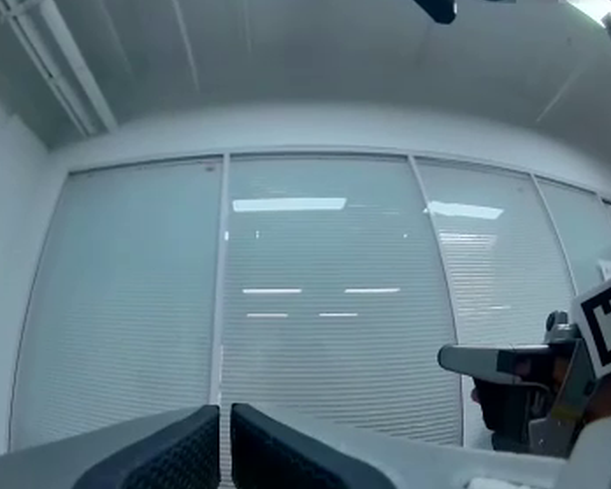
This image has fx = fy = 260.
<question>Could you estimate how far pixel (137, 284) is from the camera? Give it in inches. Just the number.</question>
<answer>42.7</answer>
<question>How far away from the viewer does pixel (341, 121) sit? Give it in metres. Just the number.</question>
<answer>1.767</answer>
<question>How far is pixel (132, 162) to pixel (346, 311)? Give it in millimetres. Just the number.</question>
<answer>1511</answer>
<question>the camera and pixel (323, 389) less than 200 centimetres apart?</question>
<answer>yes</answer>
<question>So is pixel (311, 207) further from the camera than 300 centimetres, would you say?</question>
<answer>no</answer>
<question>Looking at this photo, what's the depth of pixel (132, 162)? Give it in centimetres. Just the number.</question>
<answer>139.9</answer>
